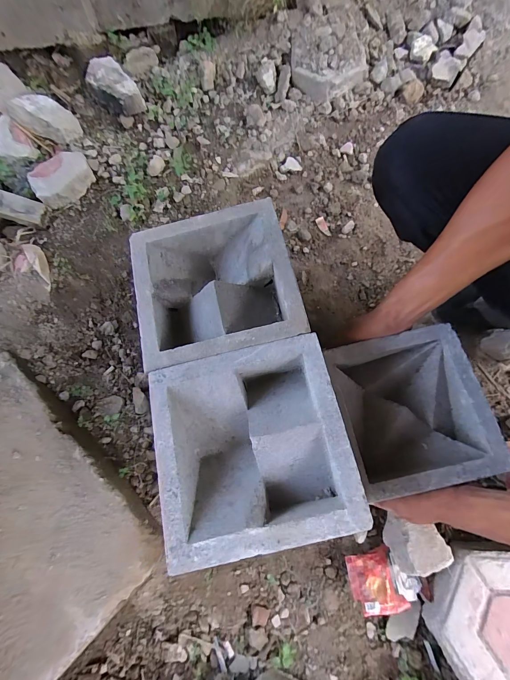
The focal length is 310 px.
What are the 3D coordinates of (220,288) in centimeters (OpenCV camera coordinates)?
(-4.4, -6.6, 39.1)

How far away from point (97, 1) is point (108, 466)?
3.406 ft

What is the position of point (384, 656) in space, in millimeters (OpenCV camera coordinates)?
(206, 502, 490)

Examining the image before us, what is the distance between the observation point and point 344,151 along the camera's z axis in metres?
0.83

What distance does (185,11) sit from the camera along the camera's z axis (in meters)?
0.80

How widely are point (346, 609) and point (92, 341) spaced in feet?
2.28

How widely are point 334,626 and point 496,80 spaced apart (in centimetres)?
132.9

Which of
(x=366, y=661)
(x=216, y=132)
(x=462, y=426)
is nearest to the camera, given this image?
(x=462, y=426)

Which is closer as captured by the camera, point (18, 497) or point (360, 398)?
point (360, 398)

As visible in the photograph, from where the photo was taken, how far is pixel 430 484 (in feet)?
1.24

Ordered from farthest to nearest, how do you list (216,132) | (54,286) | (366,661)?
(216,132)
(54,286)
(366,661)

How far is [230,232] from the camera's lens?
0.43 metres

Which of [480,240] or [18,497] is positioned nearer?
[480,240]

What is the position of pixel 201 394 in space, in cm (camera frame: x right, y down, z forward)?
(-6.1, 6.2, 35.4)

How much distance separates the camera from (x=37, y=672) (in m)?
0.44

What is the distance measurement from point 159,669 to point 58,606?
21.0 cm

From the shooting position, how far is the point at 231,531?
296 millimetres

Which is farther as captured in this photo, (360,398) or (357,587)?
(357,587)

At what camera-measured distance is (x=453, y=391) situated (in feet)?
1.43

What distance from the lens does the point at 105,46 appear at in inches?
32.05

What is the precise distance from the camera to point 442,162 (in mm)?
385

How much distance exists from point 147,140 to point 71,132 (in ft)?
0.64

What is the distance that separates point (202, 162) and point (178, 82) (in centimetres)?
24.3
